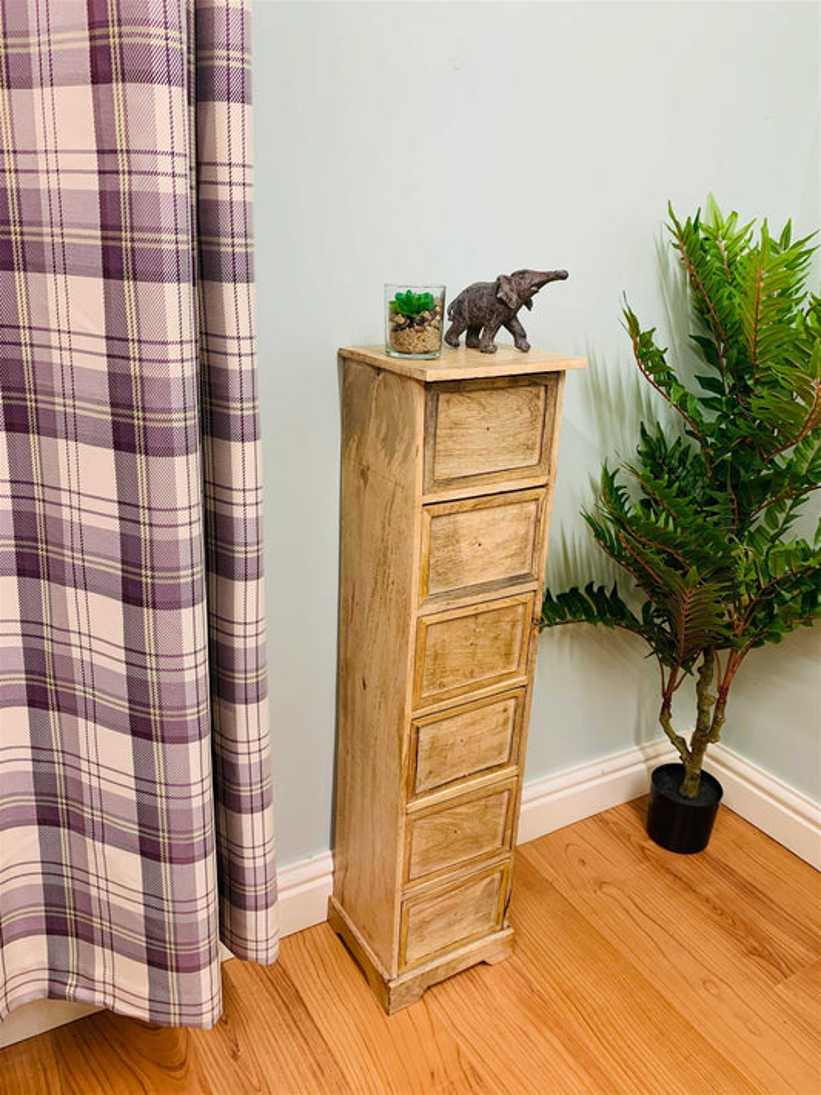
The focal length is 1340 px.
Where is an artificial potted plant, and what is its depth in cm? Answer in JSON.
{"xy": [713, 493], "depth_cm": 208.4}
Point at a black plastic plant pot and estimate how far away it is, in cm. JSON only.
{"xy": [681, 810], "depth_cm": 227.5}
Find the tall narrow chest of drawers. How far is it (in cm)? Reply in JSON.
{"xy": [435, 652], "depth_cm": 179.3}
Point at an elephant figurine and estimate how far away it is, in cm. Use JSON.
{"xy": [496, 308], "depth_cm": 173.6}
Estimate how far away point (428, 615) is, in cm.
176.1
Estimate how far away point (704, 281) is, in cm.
199.1
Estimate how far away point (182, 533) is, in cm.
146.9
